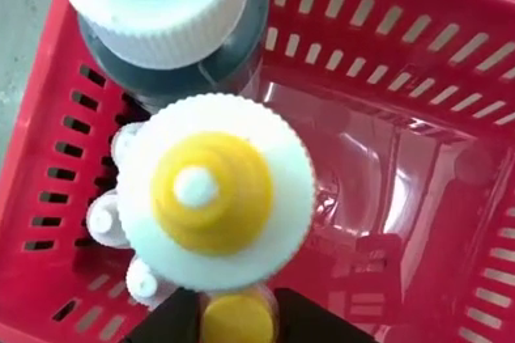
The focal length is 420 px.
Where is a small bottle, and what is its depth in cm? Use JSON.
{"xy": [173, 41], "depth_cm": 6.0}
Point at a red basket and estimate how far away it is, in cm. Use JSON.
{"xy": [439, 88], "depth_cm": 12.8}
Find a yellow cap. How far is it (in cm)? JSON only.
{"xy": [237, 324], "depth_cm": 9.1}
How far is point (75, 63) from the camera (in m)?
0.108
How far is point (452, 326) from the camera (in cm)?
14.6
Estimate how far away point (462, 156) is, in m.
0.143
